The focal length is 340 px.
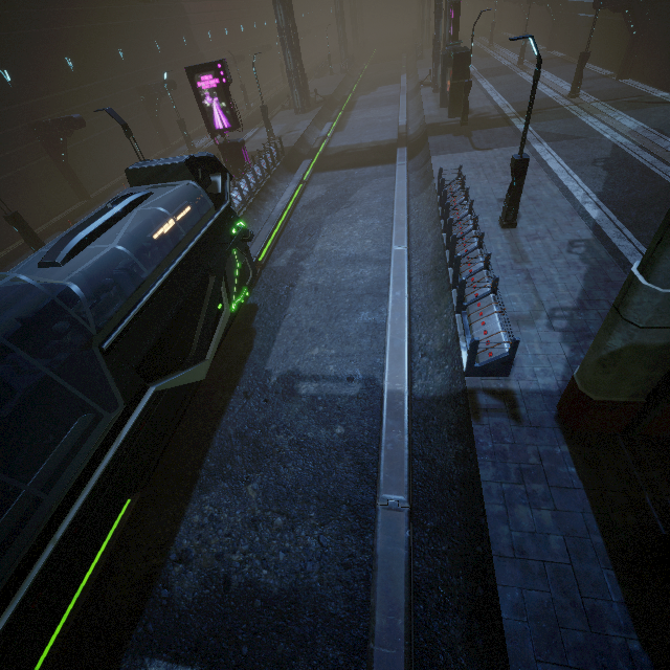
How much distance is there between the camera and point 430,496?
7363 millimetres

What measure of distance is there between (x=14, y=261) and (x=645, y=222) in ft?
95.7

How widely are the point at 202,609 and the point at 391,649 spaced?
3822 mm

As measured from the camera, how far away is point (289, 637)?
619 cm

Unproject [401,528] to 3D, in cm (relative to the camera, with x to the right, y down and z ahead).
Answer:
(129, 376, 652)

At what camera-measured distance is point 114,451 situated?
6.22 metres

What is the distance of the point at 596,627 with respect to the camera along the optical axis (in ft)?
16.0

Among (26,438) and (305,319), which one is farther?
(305,319)

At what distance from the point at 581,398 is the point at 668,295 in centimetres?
255

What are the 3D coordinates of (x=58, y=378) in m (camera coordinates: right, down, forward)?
(-4.46, 0.70, 5.39)

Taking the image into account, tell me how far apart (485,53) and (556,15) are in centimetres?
897

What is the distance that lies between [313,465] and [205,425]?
3.60m

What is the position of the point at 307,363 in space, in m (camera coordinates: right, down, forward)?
(-0.91, 0.94, 10.98)

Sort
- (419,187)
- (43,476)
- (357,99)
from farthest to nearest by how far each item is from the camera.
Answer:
(357,99) > (419,187) > (43,476)

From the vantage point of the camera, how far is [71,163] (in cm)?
2398

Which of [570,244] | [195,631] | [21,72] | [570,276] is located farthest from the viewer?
[21,72]

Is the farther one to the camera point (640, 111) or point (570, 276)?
point (640, 111)

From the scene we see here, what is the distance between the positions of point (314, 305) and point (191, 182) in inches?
231

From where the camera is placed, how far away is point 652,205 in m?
12.4

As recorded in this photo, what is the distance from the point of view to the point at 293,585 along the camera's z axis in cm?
674

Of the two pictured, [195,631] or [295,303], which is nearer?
[195,631]

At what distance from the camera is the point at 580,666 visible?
4.64 metres

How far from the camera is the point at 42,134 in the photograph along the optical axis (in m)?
21.3
